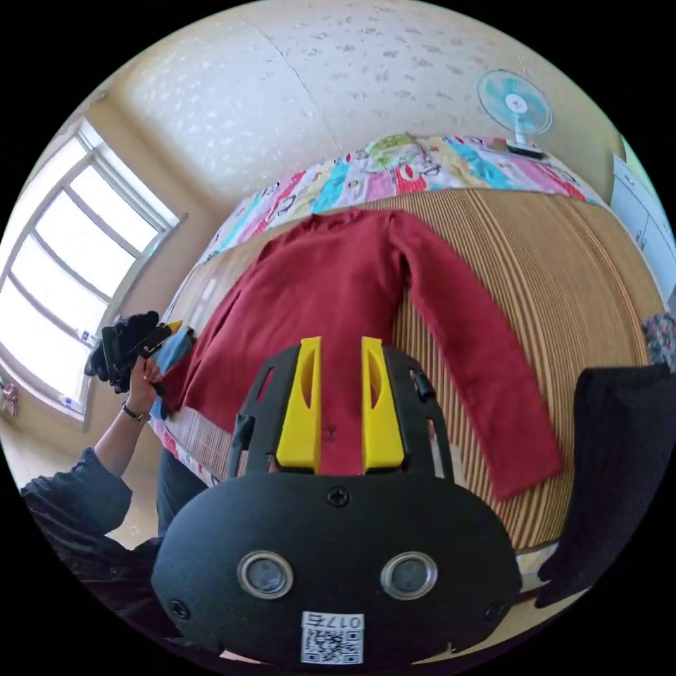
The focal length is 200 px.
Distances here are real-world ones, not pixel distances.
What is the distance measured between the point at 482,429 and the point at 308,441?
9.27 inches

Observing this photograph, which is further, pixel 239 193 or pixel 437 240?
pixel 239 193

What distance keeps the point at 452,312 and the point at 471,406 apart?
0.462 ft

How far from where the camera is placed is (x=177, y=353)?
0.455m

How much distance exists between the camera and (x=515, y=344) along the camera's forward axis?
0.702 ft

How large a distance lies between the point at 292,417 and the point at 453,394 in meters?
0.231

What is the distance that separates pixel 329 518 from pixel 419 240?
426 mm

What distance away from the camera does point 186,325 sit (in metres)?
0.634

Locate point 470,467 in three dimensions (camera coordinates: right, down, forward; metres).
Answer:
(0.160, 0.147, 0.180)

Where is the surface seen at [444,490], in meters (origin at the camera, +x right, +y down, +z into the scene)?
(0.031, 0.042, 0.043)

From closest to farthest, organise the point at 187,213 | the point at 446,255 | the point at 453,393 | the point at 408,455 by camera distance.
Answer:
the point at 408,455 < the point at 453,393 < the point at 446,255 < the point at 187,213

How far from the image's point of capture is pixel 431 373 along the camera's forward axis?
0.251 metres

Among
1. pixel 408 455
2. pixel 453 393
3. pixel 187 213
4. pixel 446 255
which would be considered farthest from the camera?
pixel 187 213

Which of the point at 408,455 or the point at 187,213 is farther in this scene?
the point at 187,213

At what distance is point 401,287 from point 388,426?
11.95 inches

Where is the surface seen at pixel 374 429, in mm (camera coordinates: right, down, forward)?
(14, 31, 69)

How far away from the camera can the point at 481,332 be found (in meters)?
0.243

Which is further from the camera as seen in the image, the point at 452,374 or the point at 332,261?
the point at 332,261

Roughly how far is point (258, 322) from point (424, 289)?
0.319 meters

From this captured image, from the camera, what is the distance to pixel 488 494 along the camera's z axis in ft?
0.507

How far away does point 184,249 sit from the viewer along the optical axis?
110.4 centimetres

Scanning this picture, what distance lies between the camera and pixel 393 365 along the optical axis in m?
0.096

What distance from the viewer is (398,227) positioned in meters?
0.383
